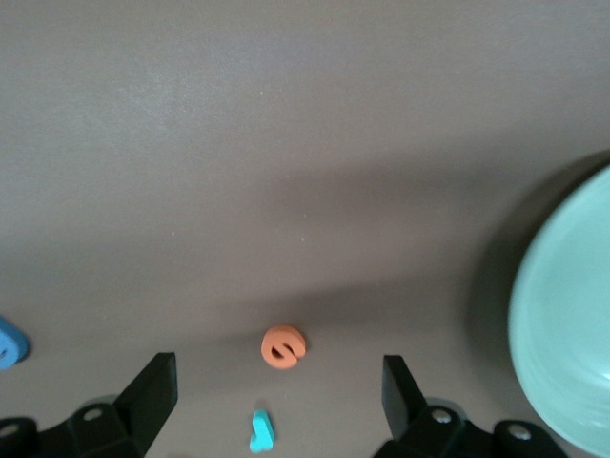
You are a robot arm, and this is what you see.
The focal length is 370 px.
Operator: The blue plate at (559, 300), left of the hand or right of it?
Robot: right
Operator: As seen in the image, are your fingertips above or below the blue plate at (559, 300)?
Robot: below
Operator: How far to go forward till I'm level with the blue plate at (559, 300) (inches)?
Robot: 2
